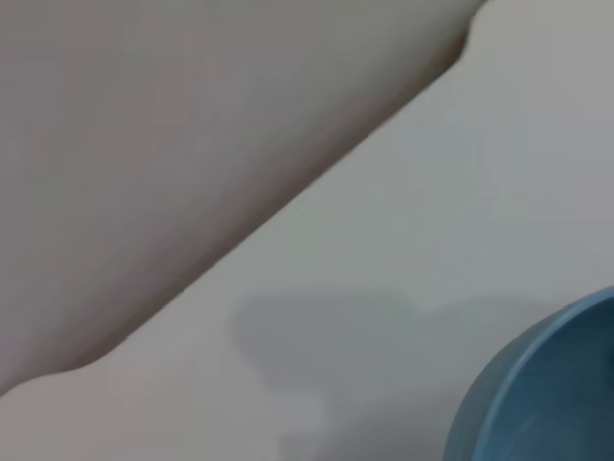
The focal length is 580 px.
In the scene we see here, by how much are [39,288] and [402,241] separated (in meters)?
0.21

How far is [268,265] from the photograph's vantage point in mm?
361

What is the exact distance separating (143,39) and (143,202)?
0.10 meters

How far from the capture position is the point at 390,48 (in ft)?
1.32

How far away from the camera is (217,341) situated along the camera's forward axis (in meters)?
0.34

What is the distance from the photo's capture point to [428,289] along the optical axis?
13.20 inches

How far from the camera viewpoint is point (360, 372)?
31.9 cm

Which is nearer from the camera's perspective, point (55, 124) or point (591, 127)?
point (55, 124)

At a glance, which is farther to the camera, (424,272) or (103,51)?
(424,272)

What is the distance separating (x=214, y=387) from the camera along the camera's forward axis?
1.077 ft

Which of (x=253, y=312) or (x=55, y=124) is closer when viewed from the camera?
(x=55, y=124)

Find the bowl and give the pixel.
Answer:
(547, 394)

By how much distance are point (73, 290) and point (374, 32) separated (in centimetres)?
24.6

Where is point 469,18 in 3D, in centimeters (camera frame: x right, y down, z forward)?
(12.8, -16.2, 44.7)

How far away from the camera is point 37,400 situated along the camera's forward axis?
13.51 inches

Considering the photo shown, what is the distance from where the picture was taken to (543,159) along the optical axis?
36.5 cm

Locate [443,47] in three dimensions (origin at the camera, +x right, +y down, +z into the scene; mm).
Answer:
(109, -142, 450)

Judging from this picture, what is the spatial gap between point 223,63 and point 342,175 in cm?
11.6
